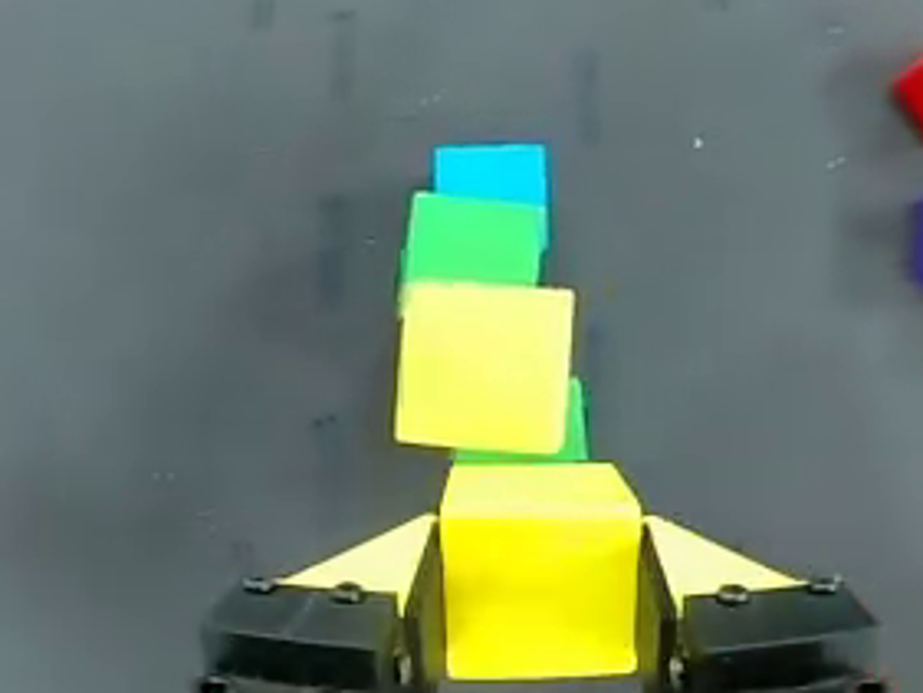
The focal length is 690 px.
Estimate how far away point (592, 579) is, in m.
0.099
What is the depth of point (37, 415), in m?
0.206
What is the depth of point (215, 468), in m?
0.207
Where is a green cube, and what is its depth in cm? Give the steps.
Location: (464, 241)
Opposite edges: (405, 241), (543, 241)
Span in the image = 543 - 405 = 138 px
True span ≈ 3.2 cm
Distance from the camera = focal length * true span / span in the image = 690 * 3.2 / 138 = 16.0 cm
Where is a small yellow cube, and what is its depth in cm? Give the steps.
Location: (487, 349)
Opposite edges: (398, 362), (568, 373)
Span in the image = sqrt((568 - 398)^2 + (373 - 362)^2) = 170 px
True span ≈ 3.2 cm
Distance from the camera = focal length * true span / span in the image = 690 * 3.2 / 170 = 13.0 cm
